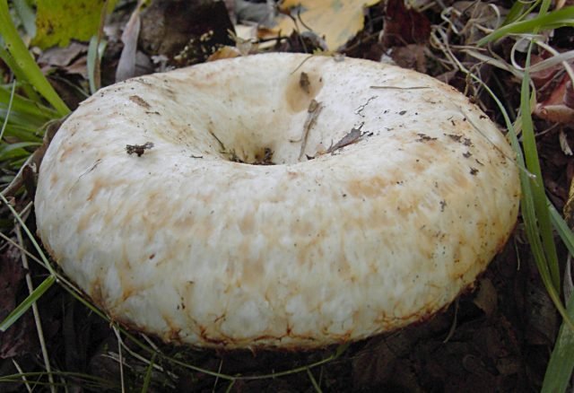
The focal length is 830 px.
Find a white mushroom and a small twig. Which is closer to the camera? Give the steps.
White mushroom: pixel (283, 222), depth ≈ 20.5 cm
Small twig: pixel (348, 139), depth ≈ 24.6 cm
Compare the depths: 20.5 < 24.6
Closer: white mushroom
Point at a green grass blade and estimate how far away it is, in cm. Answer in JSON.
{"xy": [538, 180], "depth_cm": 23.9}
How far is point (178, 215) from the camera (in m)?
0.21
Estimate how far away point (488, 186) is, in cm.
22.2
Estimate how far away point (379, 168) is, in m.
0.22
